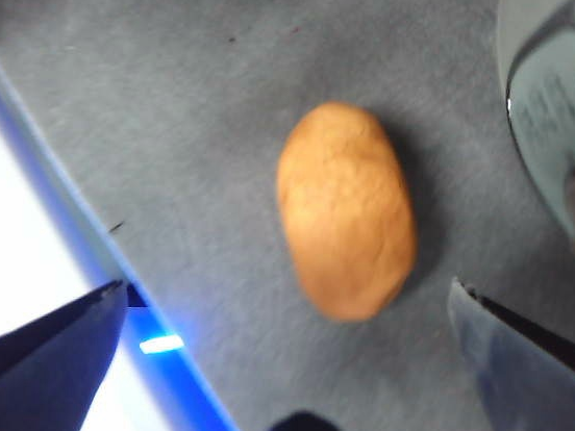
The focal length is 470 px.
> At which pixel can you see the potato, and how far away, in inches?
(x=347, y=209), 7 inches
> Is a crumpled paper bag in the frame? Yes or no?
no
